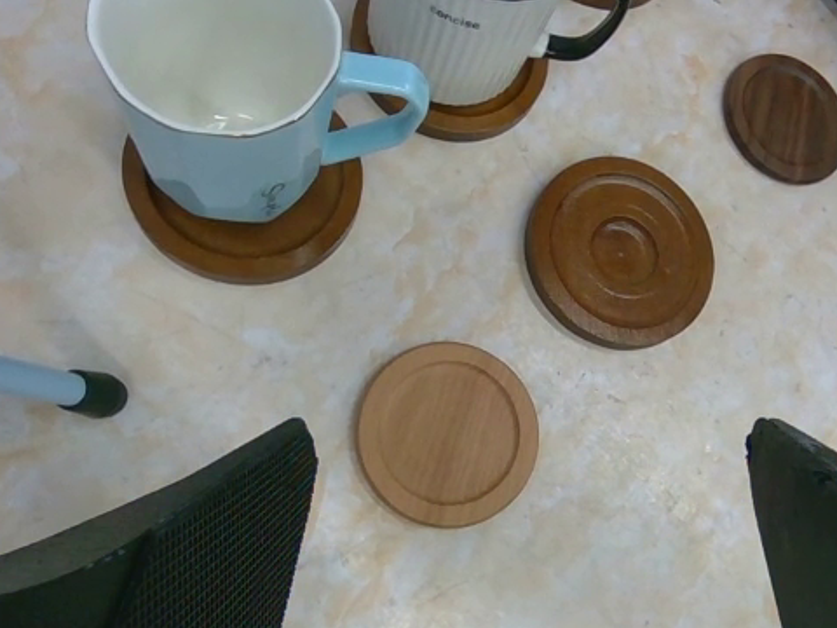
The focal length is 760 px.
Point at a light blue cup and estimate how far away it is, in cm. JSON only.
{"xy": [211, 18], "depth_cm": 29.9}
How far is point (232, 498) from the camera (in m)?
0.106
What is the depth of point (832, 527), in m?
0.110
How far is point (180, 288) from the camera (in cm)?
35.0
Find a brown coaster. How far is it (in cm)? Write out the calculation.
Location: (618, 229)
Edges: (549, 184), (689, 323)
Size in the image = √((689 − 549)² + (323 − 184)²) = 197 px
Real size ≈ 10.8 cm
Depth = focal length × real size ÷ size in the image = 760 × 10.8 ÷ 197 = 41.7 cm
